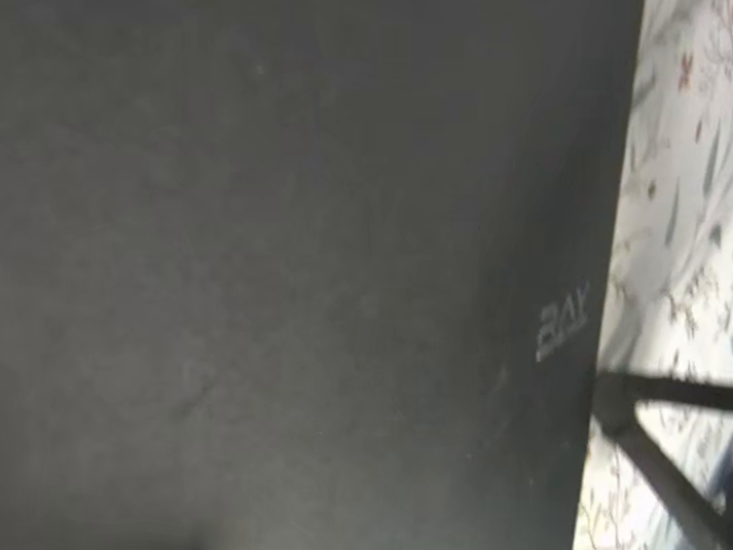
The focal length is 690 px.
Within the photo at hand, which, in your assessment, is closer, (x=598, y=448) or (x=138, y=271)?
(x=138, y=271)

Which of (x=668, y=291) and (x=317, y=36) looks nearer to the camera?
(x=317, y=36)

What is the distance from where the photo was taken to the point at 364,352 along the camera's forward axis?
12.6 centimetres

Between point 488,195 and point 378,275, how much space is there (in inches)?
1.65

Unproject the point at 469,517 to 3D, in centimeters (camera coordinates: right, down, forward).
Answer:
(2.3, 5.6, 18.3)

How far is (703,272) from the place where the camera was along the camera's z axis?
385 millimetres

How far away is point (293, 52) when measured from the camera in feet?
0.32

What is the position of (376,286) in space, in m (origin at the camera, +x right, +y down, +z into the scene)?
(0.000, 0.002, 0.125)

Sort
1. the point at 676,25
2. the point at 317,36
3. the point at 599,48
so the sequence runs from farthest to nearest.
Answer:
the point at 676,25, the point at 599,48, the point at 317,36

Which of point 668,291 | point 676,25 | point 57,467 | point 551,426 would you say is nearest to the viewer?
point 57,467

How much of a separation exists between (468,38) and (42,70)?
3.60 inches

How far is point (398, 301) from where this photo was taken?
0.436ft

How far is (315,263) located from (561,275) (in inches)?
4.76

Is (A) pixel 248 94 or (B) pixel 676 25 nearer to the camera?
(A) pixel 248 94

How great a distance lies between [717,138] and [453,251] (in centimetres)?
24.5

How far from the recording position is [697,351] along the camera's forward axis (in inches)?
15.92

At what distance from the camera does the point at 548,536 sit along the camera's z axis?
263 mm

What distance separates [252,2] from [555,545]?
9.20 inches

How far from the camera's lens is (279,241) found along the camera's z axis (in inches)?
3.96

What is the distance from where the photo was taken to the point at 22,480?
72mm

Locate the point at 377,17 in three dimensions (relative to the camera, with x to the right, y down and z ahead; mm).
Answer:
(0, -37, 114)

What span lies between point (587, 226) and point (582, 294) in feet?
0.07

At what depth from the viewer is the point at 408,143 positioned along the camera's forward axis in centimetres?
12.7
